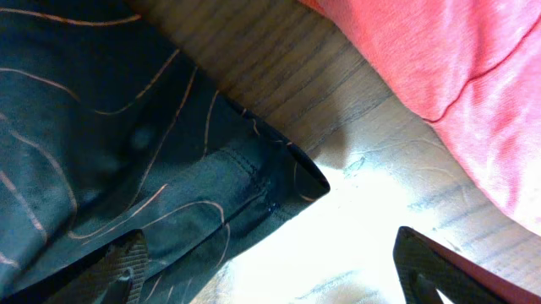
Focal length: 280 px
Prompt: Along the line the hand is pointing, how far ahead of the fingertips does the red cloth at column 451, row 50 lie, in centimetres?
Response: 2.6

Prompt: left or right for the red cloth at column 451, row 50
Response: right

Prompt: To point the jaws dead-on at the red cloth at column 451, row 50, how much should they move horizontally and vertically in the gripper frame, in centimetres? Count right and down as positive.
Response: [6.2, -6.4]

